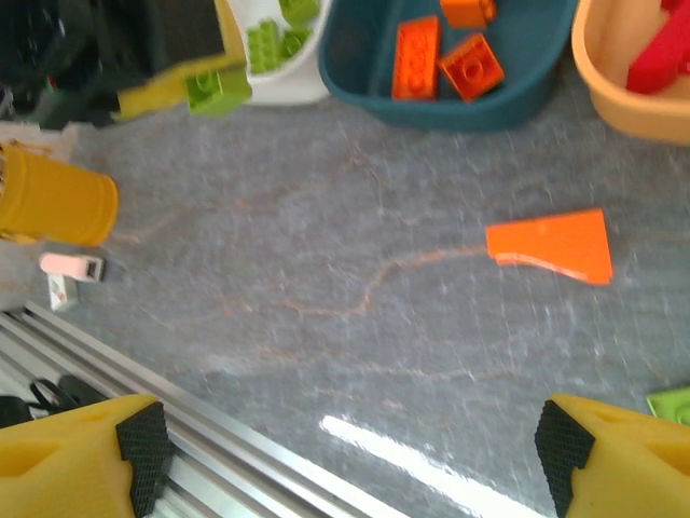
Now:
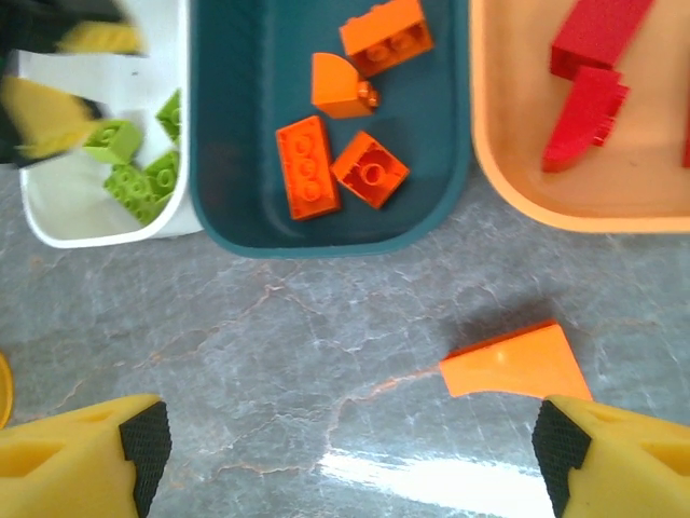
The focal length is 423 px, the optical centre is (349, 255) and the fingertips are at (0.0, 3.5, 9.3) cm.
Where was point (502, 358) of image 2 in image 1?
[544, 233]
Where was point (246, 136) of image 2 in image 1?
[373, 26]
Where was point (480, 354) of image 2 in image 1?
[525, 225]
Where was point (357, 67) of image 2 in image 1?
out of view
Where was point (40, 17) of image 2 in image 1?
out of view
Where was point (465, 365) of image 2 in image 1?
[509, 231]
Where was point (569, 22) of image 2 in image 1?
out of view
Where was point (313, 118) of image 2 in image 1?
[433, 19]
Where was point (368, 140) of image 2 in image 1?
[477, 39]
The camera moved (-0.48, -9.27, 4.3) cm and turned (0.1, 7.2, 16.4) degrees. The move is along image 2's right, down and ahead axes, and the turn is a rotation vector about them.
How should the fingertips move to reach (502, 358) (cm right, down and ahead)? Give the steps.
Same point in image 1: (544, 233)
Lens distortion: small
Corrected for the turn = (544, 233) rotated by (-0.1, -7.2, -16.4) degrees = (470, 190)
Shift in y = 190 - 358 = -168 px
Pixels from centre = 190 - 255 = -65 px
Depth = (focal length * move down - pixels from centre * move ahead) / shift = (423 * (-9.27) - (-65) * 4.3) / (-168) = (-3921.21 - (-279.5)) / (-168) = -3641.71 / (-168) = 21.7 cm
Right of the camera = (x - centre x) * depth / focal length = (502 - 349) * 21.7 / 423 = 7.8 cm
Down from the camera = (y - centre y) * depth / focal length = (358 - 255) * 21.7 / 423 = 5.3 cm
Offset = (right, down, depth) - fingertips = (7.8, 5.3, 21.7) - (0.0, 3.5, 9.3) = (7.8, 1.8, 12.4) cm
Would the fingertips close on that exact spot? no
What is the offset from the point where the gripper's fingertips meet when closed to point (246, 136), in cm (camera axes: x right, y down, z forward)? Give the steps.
Same point in image 1: (373, 26)
Lens distortion: small
Corrected for the turn = (373, 26) rotated by (-0.1, -7.2, -16.4) degrees = (254, 35)
Shift in y = 35 - 136 = -101 px
Pixels from centre = 35 - 255 = -220 px
Depth = (focal length * move down - pixels from centre * move ahead) / shift = (423 * (-9.27) - (-220) * 4.3) / (-101) = (-3921.21 - (-946)) / (-101) = -2975.21 / (-101) = 29.5 cm
Right of the camera = (x - centre x) * depth / focal length = (246 - 349) * 29.5 / 423 = -7.2 cm
Down from the camera = (y - centre y) * depth / focal length = (136 - 255) * 29.5 / 423 = -8.3 cm
Offset = (right, down, depth) - fingertips = (-7.2, -8.3, 29.5) - (0.0, 3.5, 9.3) = (-7.2, -11.8, 20.2) cm
Would the fingertips close on that exact spot? no
